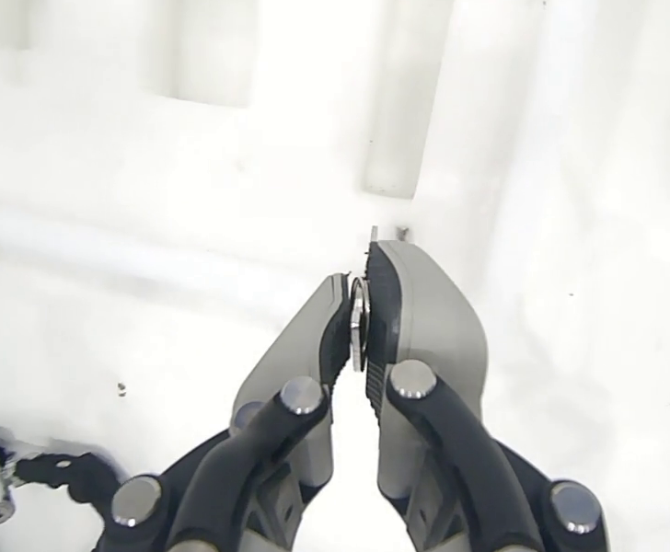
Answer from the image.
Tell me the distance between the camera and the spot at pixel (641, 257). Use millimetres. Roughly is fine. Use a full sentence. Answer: Seen from the camera, the spot at pixel (641, 257) lies at a depth of 180 mm.
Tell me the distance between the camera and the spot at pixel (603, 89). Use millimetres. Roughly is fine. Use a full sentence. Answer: Seen from the camera, the spot at pixel (603, 89) lies at a depth of 168 mm.
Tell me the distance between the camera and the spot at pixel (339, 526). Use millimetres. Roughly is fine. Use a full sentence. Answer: Seen from the camera, the spot at pixel (339, 526) lies at a depth of 265 mm.
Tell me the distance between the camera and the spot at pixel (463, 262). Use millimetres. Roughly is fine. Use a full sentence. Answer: Seen from the camera, the spot at pixel (463, 262) lies at a depth of 177 mm.
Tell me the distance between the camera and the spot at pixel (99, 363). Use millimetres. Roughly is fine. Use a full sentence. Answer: Seen from the camera, the spot at pixel (99, 363) lies at a depth of 274 mm.
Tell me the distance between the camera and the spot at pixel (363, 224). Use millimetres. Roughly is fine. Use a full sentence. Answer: Seen from the camera, the spot at pixel (363, 224) lies at a depth of 184 mm.
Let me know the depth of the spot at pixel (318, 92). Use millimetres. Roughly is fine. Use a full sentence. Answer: Looking through the camera, the spot at pixel (318, 92) is about 177 mm away.
